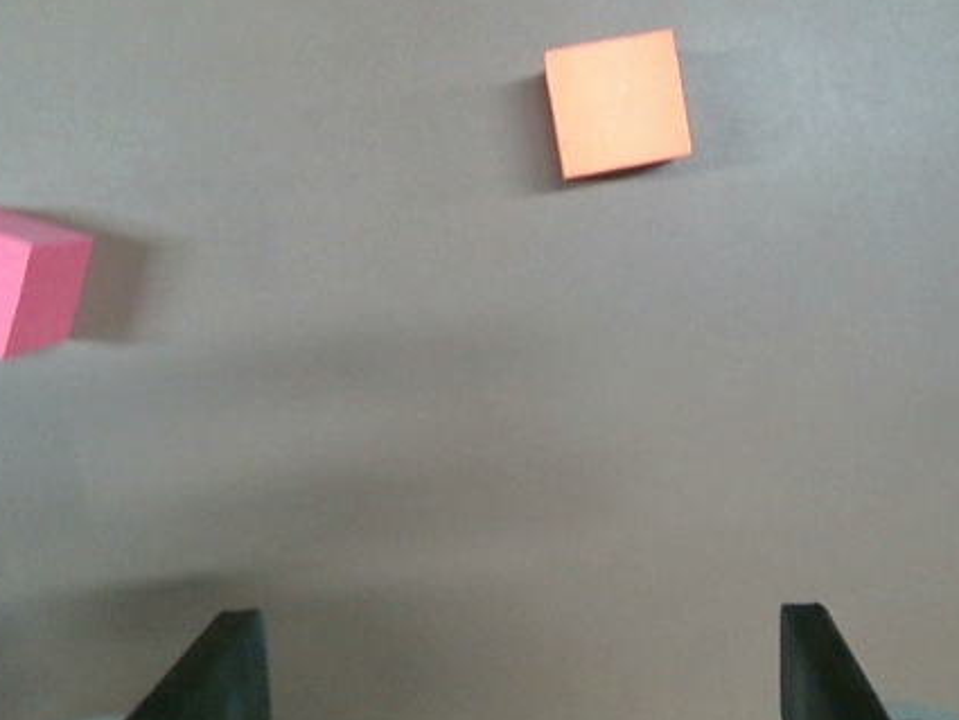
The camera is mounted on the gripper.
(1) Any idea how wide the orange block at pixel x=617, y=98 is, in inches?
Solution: 2.4in
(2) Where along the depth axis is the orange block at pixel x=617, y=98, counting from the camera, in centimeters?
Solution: 41.2cm
